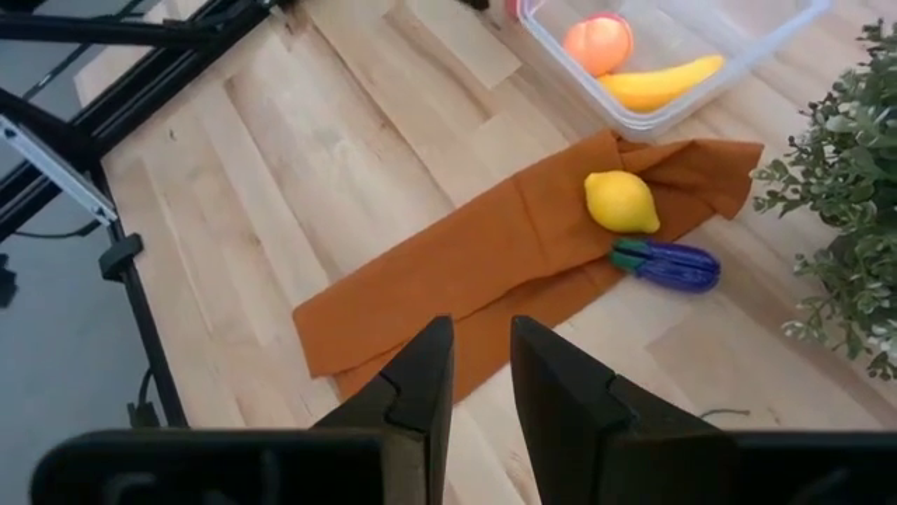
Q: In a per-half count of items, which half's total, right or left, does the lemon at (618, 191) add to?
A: Right
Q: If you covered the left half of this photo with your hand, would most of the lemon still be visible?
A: Yes
